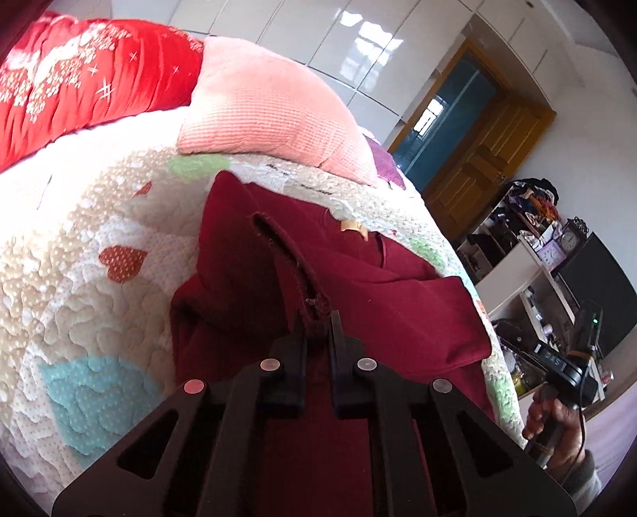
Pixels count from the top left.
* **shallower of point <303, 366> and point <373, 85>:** point <303, 366>
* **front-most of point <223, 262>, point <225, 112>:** point <223, 262>
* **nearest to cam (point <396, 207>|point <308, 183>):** point <308, 183>
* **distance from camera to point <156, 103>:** 0.340 metres
